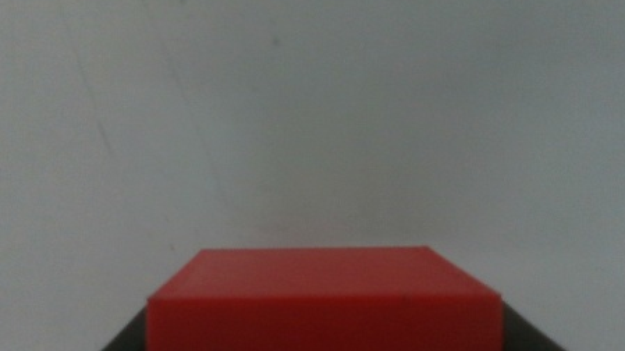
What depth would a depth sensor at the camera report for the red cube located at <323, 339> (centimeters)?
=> 10.0
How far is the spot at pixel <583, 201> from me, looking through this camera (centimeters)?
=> 19.0
